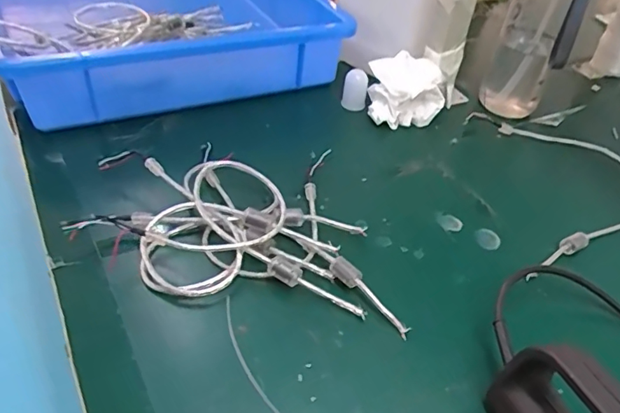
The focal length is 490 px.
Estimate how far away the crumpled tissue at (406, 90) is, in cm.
58.1
